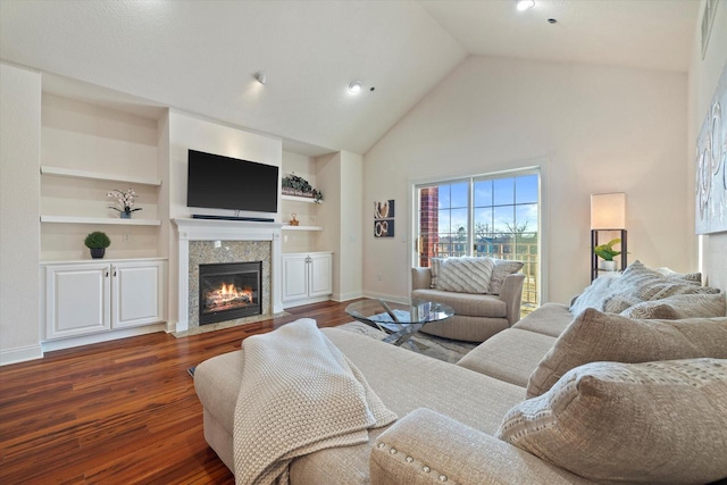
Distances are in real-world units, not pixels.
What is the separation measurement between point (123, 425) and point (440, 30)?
4.79 meters

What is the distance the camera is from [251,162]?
414 cm

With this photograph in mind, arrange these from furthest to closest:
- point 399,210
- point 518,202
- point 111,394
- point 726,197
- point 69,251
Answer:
point 399,210 > point 518,202 > point 69,251 > point 111,394 > point 726,197

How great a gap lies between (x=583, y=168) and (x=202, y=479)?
168 inches

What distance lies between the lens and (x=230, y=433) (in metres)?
1.32

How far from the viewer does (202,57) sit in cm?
321

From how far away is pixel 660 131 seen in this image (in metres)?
3.10

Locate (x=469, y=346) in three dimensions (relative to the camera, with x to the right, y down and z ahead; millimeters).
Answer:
(1040, 1023, 3119)

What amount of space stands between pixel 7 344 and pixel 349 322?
3094mm

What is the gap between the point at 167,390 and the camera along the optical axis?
88.1 inches

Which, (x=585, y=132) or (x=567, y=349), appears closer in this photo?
(x=567, y=349)

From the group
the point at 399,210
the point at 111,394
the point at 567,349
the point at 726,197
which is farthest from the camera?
the point at 399,210

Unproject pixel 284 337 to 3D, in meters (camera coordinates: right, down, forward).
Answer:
(-0.39, 0.47, 1.57)

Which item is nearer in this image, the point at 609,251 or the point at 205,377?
the point at 205,377

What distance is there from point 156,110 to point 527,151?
14.5ft

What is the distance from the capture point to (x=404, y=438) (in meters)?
0.73

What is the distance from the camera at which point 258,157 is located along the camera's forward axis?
14.1ft

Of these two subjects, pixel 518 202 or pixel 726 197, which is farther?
pixel 518 202

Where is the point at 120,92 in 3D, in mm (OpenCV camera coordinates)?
(-2429, -1502, 3191)

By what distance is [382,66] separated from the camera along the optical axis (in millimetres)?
4094

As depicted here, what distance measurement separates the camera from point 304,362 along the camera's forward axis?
123 centimetres

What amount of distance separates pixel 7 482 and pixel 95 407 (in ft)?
1.99

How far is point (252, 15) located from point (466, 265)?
11.1 ft
